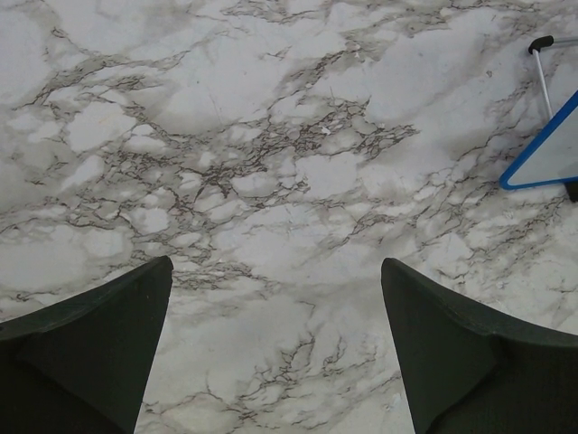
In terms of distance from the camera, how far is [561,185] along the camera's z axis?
1.144ft

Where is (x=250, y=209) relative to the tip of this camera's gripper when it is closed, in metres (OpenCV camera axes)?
(-0.030, -0.029, 0.162)

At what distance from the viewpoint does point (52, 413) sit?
0.076 m

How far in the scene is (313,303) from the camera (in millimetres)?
305

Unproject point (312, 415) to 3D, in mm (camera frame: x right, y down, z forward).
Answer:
(17, 161, 292)

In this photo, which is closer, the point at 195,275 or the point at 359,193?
the point at 195,275

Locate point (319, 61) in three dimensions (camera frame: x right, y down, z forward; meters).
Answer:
(0.026, -0.154, 0.339)

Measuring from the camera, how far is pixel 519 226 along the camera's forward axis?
0.337 meters

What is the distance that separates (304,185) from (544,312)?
253mm

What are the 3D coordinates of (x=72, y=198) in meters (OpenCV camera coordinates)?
(-0.185, -0.019, 0.296)

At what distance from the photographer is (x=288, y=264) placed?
30.8 centimetres

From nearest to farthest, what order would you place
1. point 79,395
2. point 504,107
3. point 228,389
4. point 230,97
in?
point 79,395 < point 228,389 < point 230,97 < point 504,107

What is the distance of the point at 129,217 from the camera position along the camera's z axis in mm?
299

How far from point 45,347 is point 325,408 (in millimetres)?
268

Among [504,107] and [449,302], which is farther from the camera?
[504,107]

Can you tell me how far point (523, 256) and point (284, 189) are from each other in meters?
0.236

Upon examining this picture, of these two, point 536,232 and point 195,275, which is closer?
point 195,275

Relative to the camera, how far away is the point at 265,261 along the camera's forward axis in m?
0.306

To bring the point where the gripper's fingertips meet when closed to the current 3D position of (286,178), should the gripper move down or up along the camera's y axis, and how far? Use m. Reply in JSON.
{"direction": "up", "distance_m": 0.057}

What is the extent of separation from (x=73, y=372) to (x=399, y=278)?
3.96 inches

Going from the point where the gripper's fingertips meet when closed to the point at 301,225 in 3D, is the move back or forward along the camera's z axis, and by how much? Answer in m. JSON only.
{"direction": "forward", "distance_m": 0.165}

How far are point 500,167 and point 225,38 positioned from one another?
294 millimetres

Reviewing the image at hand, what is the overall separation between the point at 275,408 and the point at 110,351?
0.227 metres

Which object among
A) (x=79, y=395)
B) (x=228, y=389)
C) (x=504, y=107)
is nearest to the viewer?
(x=79, y=395)

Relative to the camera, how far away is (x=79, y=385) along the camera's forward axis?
0.084 m

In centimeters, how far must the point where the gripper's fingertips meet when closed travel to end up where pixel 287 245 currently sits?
16.1

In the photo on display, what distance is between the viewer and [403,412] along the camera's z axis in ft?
0.985
